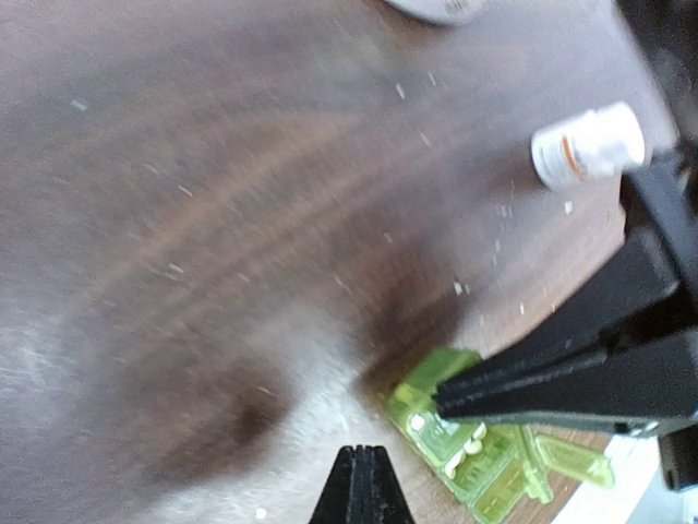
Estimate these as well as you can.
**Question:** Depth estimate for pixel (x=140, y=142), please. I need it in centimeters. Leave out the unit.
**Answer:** 10

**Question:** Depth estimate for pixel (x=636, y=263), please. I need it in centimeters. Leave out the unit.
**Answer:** 8

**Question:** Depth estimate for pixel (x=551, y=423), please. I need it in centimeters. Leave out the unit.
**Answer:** 9

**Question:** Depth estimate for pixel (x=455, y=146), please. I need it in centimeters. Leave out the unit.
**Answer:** 16

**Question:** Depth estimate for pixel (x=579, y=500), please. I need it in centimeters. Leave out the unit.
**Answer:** 20

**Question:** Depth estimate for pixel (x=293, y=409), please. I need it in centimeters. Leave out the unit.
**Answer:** 12

